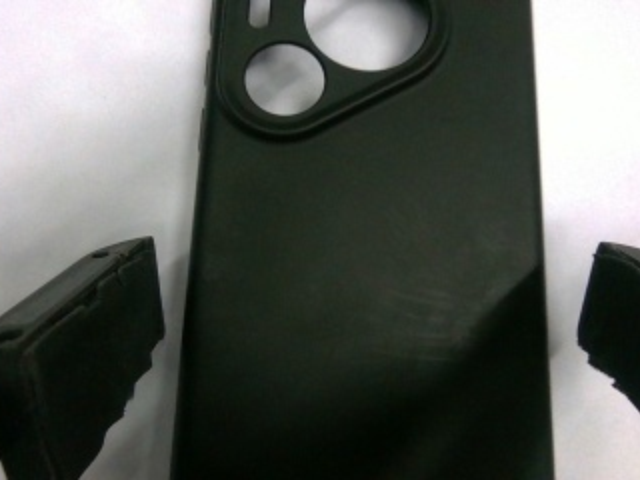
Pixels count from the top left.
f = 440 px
[request] Need depth of point (237, 365) from the camera. (Unit: centimeters) Tell me briefly.
[reply] Estimated at 8.2 cm.
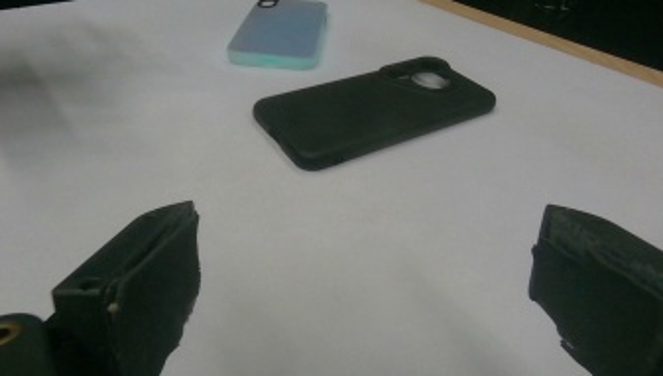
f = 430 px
[request] Need depth of point (386, 276) from the camera. (Unit: centimeters) Tell me briefly.
[reply] Estimated at 19.3 cm.
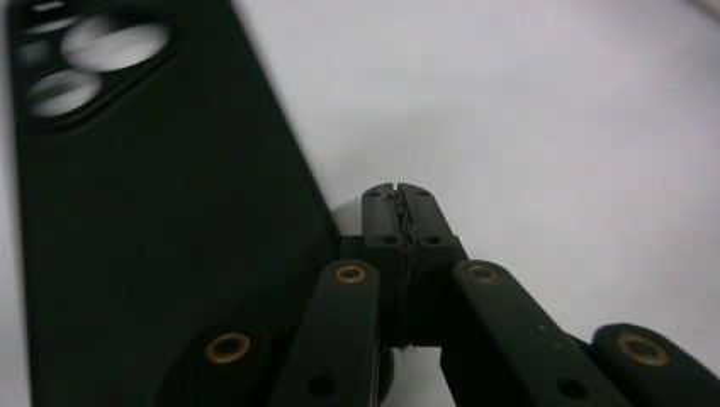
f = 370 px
[request] Need depth of point (206, 343) from the camera. (Unit: centimeters) Tell me briefly.
[reply] Estimated at 5.4 cm.
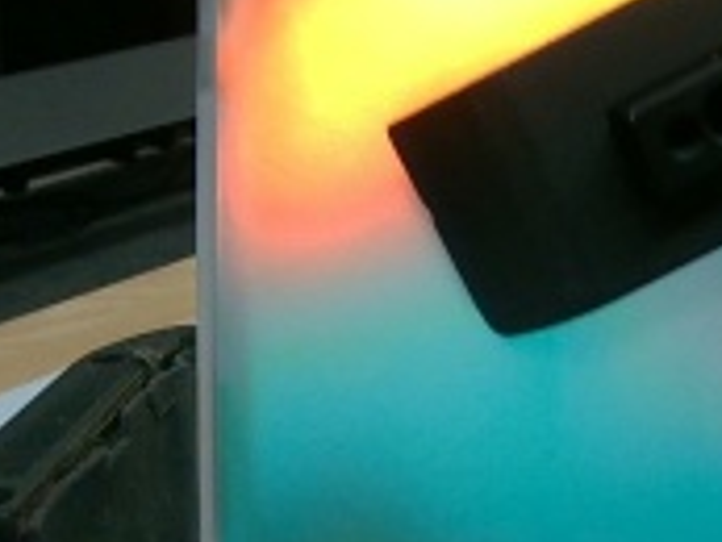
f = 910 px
[request] Need depth of point (536, 406) from the camera. (Unit: centimeters) Tell me briefly.
[reply] Estimated at 8.0 cm.
